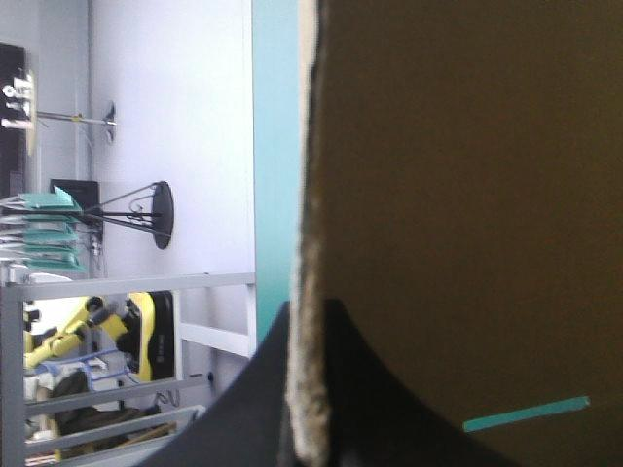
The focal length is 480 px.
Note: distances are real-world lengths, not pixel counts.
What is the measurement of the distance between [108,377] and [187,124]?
159.9 centimetres

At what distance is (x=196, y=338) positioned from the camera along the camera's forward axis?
2051 mm

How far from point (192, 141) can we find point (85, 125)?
5.966 ft

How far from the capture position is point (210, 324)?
2158 millimetres

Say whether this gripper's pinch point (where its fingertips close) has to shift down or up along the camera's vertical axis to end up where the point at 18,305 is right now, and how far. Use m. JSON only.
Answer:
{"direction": "down", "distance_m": 0.220}

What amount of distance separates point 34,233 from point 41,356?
69.6 cm

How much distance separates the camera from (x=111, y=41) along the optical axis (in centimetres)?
382.9

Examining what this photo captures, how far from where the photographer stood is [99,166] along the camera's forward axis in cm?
400.5

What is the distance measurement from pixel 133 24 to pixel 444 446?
3.818m

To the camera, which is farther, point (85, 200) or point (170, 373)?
point (85, 200)

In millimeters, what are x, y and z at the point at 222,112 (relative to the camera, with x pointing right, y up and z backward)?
(-380, 437, -2176)

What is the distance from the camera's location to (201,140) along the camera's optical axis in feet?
7.713

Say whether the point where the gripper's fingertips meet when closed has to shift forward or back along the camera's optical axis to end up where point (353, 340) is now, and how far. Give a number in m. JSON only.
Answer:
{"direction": "back", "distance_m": 0.026}

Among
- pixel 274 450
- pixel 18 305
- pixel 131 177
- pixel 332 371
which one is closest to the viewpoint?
pixel 274 450

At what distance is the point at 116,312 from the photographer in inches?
104.72

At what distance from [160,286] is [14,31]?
3040 mm

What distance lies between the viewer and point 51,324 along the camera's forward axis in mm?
2686

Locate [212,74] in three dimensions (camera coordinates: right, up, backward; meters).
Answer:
(-0.447, 0.642, -2.299)

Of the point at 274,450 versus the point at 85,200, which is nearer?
the point at 274,450

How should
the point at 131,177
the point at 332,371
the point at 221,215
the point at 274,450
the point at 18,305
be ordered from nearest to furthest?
the point at 274,450
the point at 332,371
the point at 18,305
the point at 221,215
the point at 131,177

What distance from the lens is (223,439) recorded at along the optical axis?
0.211 ft

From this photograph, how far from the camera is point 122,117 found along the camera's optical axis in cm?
355.6

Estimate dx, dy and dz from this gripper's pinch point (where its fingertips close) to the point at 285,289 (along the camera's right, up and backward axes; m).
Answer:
(-0.023, -0.050, -0.366)

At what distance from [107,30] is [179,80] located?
1705mm

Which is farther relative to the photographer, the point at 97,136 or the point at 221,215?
the point at 97,136

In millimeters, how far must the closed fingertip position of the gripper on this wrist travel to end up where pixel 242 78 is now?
2024

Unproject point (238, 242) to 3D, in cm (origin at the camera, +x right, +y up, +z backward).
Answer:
(-28.1, -13.9, -196.8)
